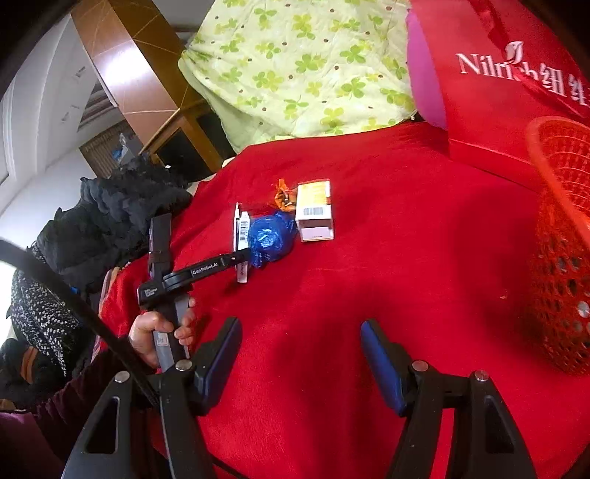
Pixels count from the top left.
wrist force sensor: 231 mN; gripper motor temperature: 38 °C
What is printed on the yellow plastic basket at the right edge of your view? The basket is red-orange, with no visible print.
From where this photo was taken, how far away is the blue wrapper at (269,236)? 321 millimetres, roughly.
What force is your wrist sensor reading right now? My wrist force sensor is reading 231 mN.
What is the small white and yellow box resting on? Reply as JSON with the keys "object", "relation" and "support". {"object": "small white and yellow box", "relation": "on", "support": "red cloth"}
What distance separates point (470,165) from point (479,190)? It's about 70 millimetres.
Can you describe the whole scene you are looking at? A red cloth covers a wide surface holding a few small items, including a crumpled shiny blue thing, with a patterned fabric and a large bag at the back. On the left, a person's hand holds a black device, and dark clothing or fabric is piled behind it. Dark gripper fingers reach in from the bottom of the view.
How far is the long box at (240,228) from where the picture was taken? 333 millimetres or so.
